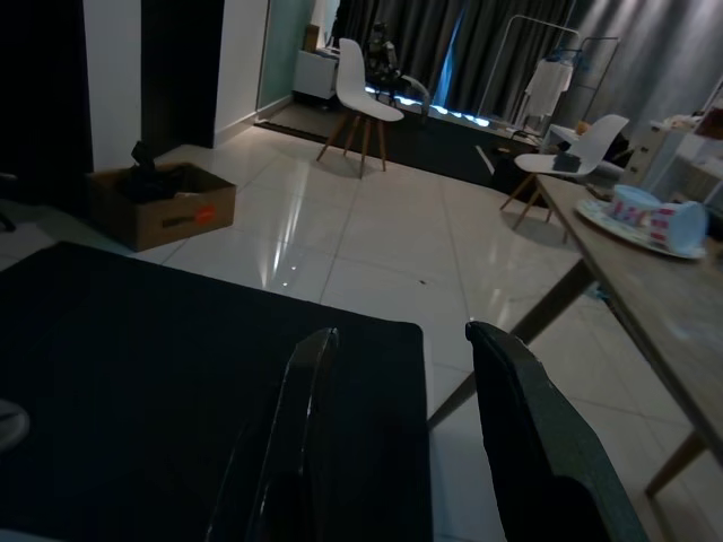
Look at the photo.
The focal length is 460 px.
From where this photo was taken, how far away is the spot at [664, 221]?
About 64.5cm.
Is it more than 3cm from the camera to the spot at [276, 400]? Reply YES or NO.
YES
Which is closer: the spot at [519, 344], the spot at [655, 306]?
the spot at [519, 344]
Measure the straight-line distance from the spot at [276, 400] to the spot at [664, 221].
It comes to 72.6cm.
